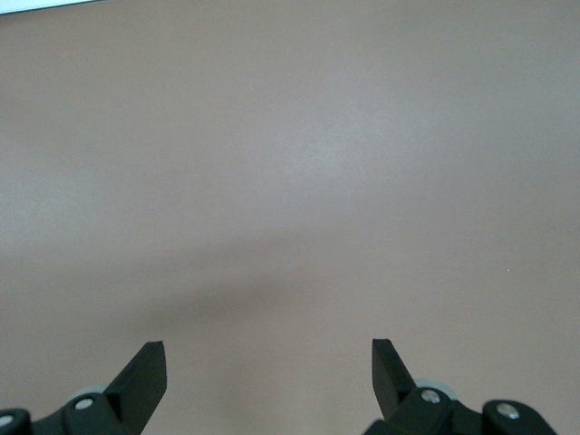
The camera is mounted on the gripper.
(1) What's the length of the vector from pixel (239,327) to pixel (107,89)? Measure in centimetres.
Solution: 50 centimetres.
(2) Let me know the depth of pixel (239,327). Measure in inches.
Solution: 26 inches.
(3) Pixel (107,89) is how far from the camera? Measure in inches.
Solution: 25 inches.
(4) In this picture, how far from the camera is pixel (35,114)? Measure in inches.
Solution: 25 inches.
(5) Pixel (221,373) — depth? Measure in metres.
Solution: 0.65 metres.
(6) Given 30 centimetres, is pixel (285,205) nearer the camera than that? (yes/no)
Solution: No.
